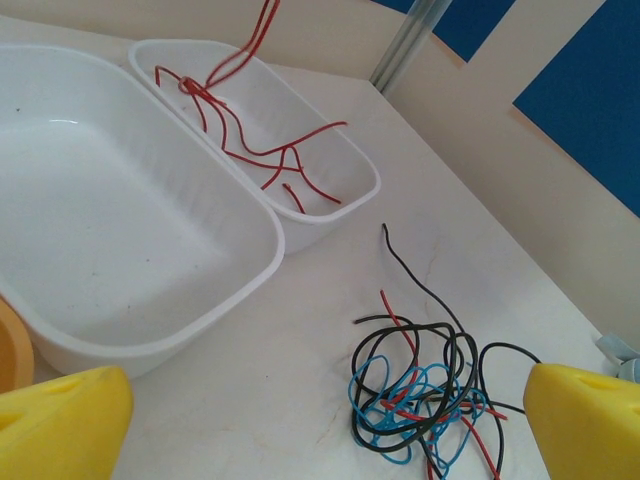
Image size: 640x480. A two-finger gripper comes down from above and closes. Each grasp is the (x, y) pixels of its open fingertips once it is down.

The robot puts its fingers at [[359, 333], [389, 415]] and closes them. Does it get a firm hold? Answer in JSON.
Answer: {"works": false, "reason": "finger_hits_object"}

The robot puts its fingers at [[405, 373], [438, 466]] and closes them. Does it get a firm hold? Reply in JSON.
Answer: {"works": true}

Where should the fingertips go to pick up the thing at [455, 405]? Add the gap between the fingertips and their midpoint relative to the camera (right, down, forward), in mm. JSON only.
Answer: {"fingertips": [[412, 388], [433, 447]], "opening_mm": 38, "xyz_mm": [68, 119, 263]}

